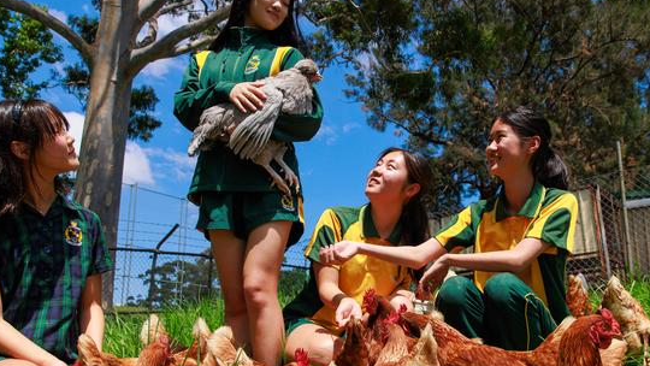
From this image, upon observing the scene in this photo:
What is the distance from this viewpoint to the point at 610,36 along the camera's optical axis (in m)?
17.2

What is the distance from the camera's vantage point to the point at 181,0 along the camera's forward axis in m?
10.8

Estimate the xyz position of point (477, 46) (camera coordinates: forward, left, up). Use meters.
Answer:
(9.64, -2.36, 2.13)

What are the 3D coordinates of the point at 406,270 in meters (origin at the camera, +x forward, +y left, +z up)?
(3.34, -0.44, -0.47)

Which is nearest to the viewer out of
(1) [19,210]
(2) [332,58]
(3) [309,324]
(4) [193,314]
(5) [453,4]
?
(1) [19,210]

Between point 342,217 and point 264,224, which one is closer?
point 264,224

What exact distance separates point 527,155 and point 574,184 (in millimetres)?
8027

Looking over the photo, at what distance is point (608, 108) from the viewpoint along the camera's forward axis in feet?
59.4

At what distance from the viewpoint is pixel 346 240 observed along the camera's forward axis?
10.3 ft

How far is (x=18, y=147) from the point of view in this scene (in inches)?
98.7

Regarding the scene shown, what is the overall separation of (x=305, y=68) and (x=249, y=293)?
1026 millimetres

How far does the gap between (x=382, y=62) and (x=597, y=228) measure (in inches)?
158

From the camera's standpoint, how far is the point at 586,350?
7.28 feet

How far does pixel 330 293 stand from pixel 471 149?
1413cm

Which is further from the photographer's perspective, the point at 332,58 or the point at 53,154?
the point at 332,58

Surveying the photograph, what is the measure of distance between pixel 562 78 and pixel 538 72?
0.96 m

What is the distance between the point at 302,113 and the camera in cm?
273

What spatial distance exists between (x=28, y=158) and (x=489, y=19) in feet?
51.4

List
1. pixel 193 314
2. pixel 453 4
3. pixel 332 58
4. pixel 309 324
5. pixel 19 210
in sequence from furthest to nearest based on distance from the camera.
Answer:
pixel 453 4
pixel 332 58
pixel 193 314
pixel 309 324
pixel 19 210

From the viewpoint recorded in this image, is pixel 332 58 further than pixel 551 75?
No

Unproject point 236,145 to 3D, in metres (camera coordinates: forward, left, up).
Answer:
(2.61, 0.38, 0.16)

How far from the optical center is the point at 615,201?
8.88 meters

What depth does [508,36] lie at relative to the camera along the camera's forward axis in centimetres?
1323
